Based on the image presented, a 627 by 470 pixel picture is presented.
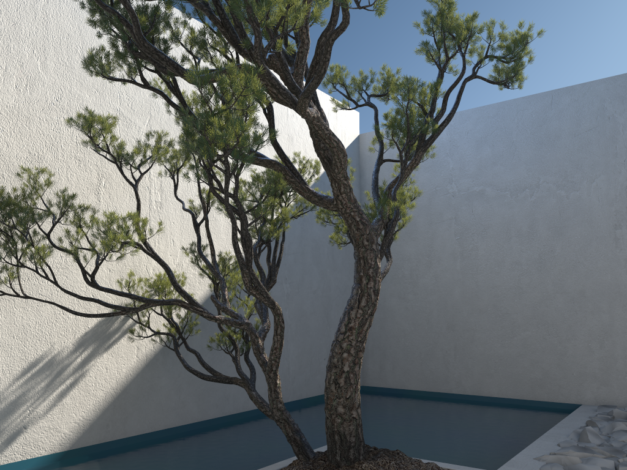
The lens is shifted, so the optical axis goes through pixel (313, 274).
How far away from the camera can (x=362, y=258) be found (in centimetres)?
253

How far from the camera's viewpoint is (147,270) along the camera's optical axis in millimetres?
3635

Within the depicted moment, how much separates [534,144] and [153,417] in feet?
12.9

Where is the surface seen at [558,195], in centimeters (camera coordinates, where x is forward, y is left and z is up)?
(475, -215, 69)

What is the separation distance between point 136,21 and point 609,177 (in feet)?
13.2

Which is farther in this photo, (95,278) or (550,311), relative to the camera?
(550,311)

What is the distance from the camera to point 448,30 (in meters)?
2.76

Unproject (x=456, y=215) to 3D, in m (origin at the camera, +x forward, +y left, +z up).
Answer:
(5.29, -1.40, 0.58)

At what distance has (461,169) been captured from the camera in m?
5.28

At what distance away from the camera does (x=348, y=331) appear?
242 centimetres

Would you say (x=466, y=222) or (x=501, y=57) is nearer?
(x=501, y=57)

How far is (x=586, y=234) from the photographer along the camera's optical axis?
4603mm

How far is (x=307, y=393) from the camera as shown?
5.01 metres

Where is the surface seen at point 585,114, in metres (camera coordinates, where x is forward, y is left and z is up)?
(4.66, -2.34, 1.37)

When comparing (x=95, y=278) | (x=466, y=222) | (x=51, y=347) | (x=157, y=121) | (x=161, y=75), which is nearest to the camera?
(x=161, y=75)

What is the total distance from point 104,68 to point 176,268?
1646 mm

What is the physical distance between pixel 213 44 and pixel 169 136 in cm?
125

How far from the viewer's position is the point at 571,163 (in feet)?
15.4

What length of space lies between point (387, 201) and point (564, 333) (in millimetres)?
2768

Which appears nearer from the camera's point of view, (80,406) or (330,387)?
(330,387)

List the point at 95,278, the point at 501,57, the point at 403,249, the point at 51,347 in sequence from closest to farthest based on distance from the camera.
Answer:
the point at 501,57, the point at 51,347, the point at 95,278, the point at 403,249

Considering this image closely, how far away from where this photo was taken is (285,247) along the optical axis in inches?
191

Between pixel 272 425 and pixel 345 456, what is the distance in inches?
66.3
